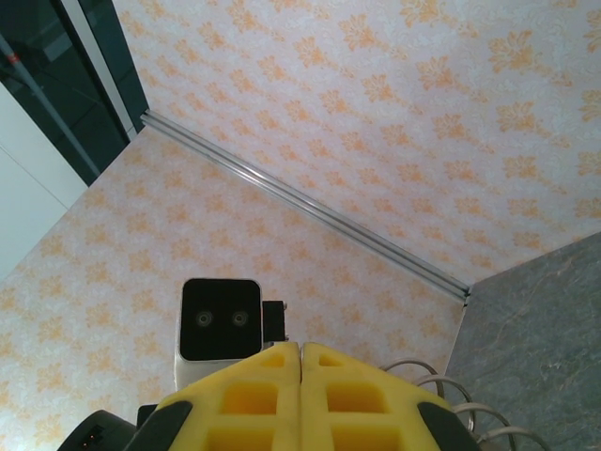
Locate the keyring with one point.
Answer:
(440, 390)

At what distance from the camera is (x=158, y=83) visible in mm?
854

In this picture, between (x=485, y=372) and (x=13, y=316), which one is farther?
(x=13, y=316)

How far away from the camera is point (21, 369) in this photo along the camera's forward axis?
2.405 feet

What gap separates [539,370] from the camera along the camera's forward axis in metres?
0.530

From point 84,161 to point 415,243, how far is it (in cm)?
273.4

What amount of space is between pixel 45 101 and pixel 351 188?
223.6 cm

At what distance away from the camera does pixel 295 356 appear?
0.266ft

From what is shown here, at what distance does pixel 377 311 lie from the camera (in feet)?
2.926

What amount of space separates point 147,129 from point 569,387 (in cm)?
102.6

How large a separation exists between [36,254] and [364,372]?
966mm

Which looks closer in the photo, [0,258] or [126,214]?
[126,214]

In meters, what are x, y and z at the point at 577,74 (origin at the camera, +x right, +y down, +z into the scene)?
(0.312, -0.168, 0.414)

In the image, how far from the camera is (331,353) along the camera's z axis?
0.083 meters

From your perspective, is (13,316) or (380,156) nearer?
(380,156)

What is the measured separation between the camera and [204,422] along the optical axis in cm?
5.8

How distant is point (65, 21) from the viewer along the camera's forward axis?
1.946 meters

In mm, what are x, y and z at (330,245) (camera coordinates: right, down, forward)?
(66, 59, 936)
